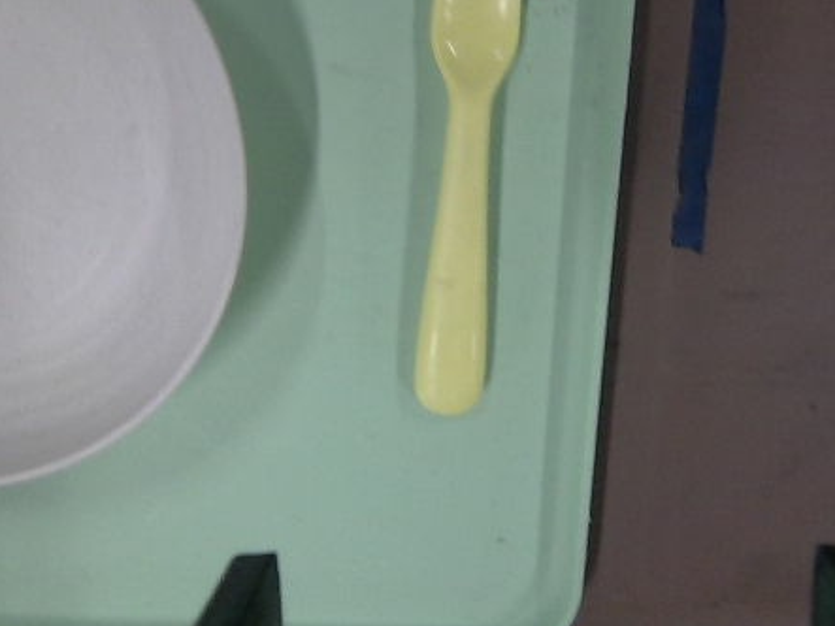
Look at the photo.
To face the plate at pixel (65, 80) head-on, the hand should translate 13.2 centimetres left and 9.9 centimetres up.
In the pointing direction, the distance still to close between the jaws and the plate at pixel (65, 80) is 10.1 centimetres.
